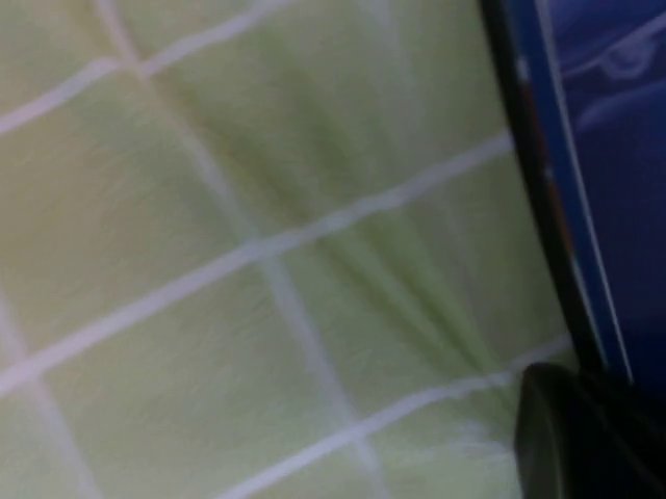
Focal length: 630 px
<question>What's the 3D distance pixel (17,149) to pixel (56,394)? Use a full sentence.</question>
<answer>A string stretched from pixel (17,149) to pixel (56,394) would measure 2.2 in.</answer>
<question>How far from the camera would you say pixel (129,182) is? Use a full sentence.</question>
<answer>The depth of pixel (129,182) is 5.7 in.</answer>
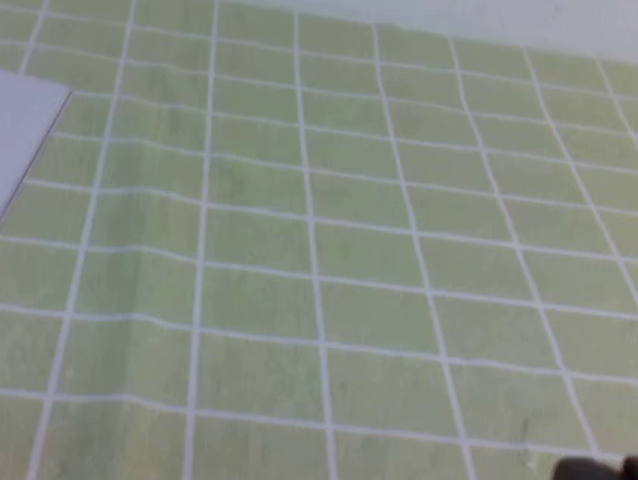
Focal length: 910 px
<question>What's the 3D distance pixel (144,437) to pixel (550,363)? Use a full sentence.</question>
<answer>A string stretched from pixel (144,437) to pixel (550,363) would measure 6.5 in.</answer>
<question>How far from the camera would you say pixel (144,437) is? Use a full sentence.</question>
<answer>The depth of pixel (144,437) is 11.4 in.</answer>
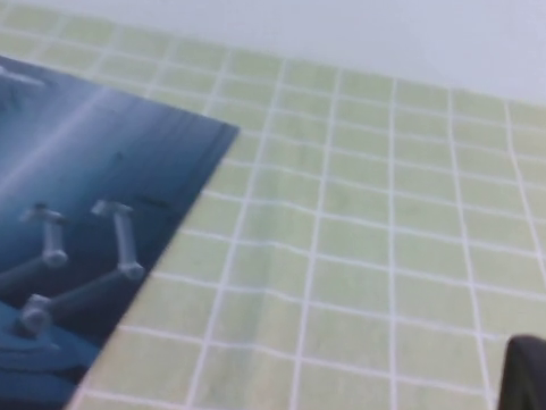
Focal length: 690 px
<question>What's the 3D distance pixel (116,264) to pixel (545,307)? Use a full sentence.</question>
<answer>A string stretched from pixel (116,264) to pixel (545,307) would measure 9.8 in.</answer>
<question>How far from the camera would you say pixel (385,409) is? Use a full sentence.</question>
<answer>The depth of pixel (385,409) is 13.0 in.</answer>
